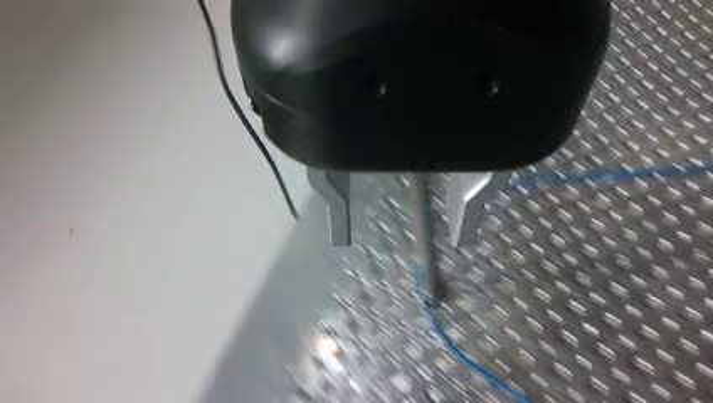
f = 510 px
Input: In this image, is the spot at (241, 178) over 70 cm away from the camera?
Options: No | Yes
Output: No
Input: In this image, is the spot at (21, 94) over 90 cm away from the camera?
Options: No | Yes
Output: No
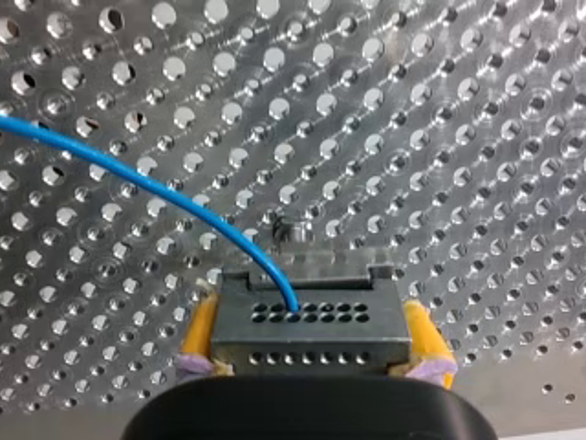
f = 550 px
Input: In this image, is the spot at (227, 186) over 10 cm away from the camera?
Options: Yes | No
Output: Yes
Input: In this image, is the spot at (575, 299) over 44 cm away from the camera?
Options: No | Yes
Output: No
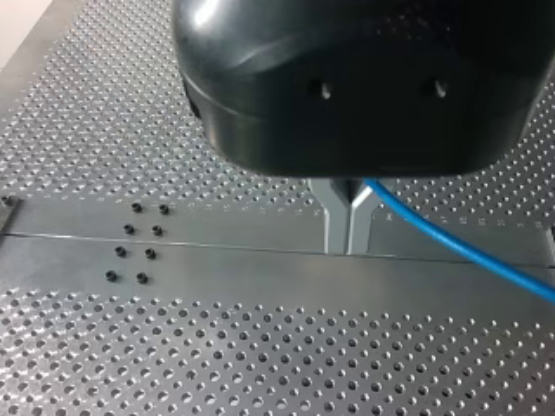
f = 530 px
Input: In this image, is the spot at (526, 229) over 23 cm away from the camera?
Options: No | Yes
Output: Yes
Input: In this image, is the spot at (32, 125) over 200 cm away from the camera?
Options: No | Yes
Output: No
